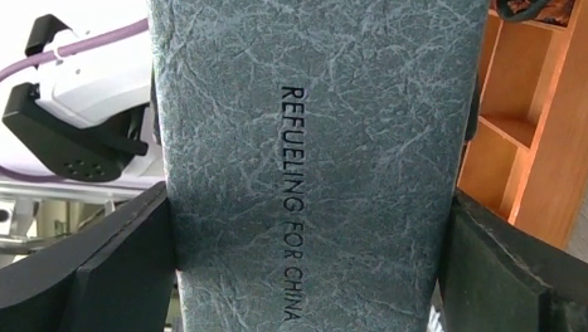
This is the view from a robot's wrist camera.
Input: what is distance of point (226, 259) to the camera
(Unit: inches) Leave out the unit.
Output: 4.9
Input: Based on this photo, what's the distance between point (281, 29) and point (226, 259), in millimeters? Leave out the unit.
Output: 54
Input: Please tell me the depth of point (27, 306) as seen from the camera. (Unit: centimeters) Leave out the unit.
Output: 6.8
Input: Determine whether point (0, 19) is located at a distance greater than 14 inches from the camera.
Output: Yes
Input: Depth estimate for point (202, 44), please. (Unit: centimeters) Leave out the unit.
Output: 9.9
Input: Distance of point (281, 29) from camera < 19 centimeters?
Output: Yes
